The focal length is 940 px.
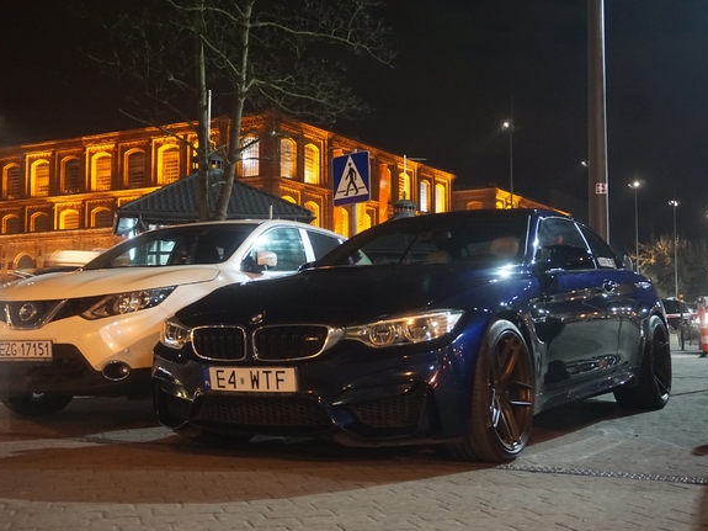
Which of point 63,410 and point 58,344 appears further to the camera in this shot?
point 63,410

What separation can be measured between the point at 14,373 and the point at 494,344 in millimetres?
3612

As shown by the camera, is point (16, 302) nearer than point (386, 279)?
No

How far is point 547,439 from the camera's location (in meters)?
6.22

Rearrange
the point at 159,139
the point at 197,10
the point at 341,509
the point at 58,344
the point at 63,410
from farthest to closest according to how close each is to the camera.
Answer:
the point at 159,139, the point at 197,10, the point at 63,410, the point at 58,344, the point at 341,509

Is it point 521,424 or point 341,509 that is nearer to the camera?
point 341,509

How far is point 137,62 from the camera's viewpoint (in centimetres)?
2288

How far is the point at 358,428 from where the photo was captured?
16.1 ft

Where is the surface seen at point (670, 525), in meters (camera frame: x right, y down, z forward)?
(1.32, 1.09, 3.93)

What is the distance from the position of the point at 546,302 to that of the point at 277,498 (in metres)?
2.34

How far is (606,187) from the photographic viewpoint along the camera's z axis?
12.9 meters

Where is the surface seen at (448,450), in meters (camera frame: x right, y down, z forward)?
(0.53, 1.02, 5.20)

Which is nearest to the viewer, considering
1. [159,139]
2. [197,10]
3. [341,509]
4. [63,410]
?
[341,509]

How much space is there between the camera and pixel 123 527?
153 inches

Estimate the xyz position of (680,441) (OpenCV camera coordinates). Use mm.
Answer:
(2130, 1149, 6127)

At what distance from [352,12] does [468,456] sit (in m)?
18.5

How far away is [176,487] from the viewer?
4.70 m

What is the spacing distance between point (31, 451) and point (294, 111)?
18.5 metres

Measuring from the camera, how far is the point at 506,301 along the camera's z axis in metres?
5.41

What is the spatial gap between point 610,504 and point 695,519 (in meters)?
0.39

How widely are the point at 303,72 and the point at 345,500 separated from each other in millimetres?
19905

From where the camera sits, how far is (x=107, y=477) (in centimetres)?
497

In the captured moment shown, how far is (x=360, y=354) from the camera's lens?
4882 millimetres
